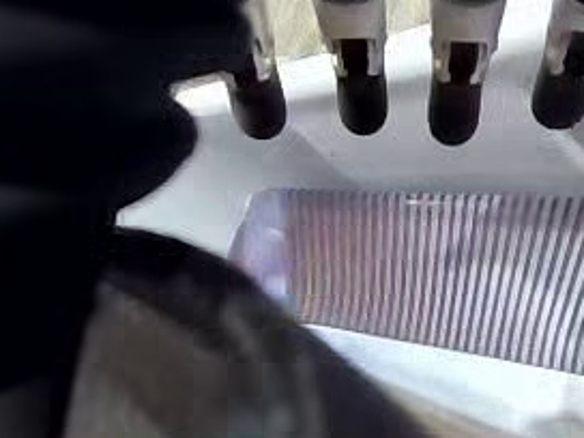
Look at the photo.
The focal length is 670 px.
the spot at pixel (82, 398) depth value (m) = 0.09
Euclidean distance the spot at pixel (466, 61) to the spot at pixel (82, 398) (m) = 0.11
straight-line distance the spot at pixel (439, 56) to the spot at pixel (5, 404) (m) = 0.12
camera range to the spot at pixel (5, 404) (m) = 0.07
